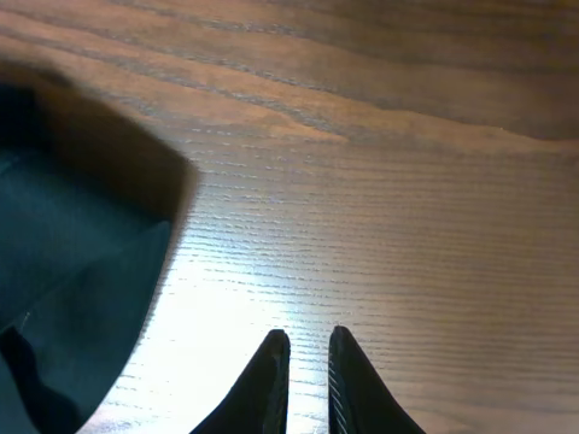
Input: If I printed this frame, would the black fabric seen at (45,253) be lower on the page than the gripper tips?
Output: no
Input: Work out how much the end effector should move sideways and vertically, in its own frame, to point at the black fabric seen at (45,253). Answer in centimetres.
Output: left: 12.8 centimetres, then down: 2.4 centimetres
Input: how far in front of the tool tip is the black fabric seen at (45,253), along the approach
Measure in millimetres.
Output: 91 millimetres
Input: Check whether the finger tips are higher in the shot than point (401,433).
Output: yes
